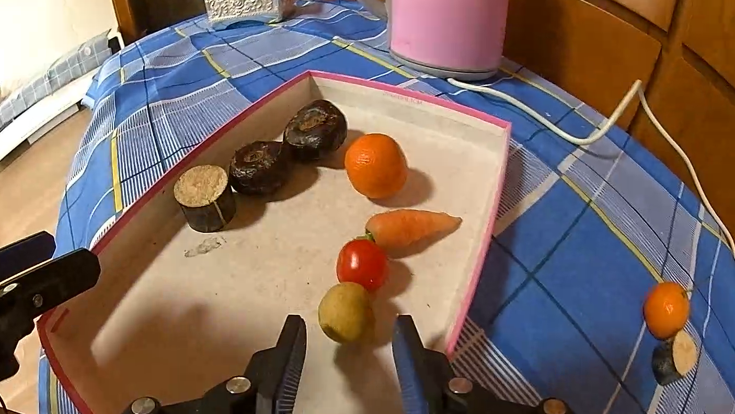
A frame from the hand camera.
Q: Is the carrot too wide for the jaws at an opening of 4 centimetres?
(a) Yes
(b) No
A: b
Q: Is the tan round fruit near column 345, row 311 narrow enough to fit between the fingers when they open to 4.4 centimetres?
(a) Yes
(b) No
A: a
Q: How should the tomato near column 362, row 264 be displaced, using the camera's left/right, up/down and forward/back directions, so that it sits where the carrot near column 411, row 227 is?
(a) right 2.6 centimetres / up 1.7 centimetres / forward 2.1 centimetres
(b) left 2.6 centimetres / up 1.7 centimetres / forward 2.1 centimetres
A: a
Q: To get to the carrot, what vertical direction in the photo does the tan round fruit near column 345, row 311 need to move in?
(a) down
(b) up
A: b
